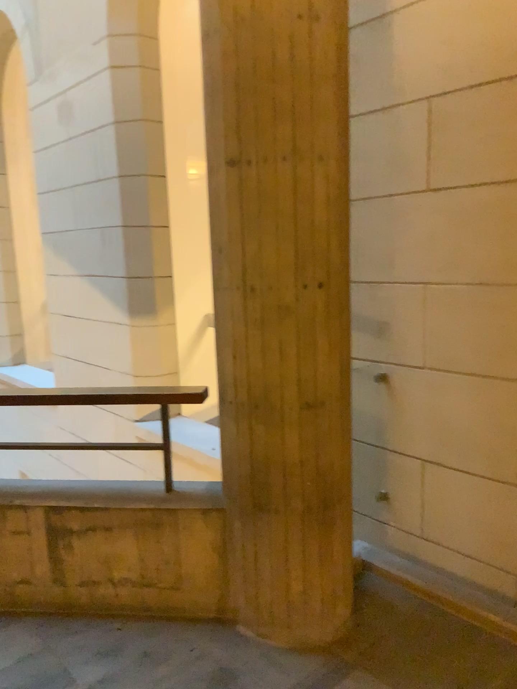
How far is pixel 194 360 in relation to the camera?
479cm

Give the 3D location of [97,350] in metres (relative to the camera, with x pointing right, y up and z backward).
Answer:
(-1.39, -0.11, -4.95)

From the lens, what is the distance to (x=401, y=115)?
2.50m

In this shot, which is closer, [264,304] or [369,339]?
[264,304]

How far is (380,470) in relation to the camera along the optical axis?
9.42 ft

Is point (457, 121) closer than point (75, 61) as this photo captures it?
Yes

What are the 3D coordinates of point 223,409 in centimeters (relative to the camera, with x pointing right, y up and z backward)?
(-13, -27, -214)

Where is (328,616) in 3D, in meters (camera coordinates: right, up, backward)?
(0.27, -1.07, -2.18)

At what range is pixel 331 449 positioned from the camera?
212cm

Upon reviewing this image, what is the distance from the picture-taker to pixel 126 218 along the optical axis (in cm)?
443

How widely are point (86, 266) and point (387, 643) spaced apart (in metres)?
3.87

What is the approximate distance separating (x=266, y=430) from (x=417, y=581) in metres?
1.04

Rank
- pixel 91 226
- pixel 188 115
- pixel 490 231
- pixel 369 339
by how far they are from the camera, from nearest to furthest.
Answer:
1. pixel 490 231
2. pixel 369 339
3. pixel 188 115
4. pixel 91 226

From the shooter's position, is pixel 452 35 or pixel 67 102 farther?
pixel 67 102

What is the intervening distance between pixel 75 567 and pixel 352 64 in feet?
8.24

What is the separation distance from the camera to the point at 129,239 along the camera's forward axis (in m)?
4.47

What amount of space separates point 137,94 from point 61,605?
11.6 feet

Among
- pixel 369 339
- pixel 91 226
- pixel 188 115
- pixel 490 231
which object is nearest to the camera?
pixel 490 231

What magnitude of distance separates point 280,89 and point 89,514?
1.79m

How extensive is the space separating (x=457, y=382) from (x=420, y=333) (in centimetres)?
27

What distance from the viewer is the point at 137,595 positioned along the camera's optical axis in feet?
7.85

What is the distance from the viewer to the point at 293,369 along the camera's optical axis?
201 centimetres

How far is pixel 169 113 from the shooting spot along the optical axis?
457cm
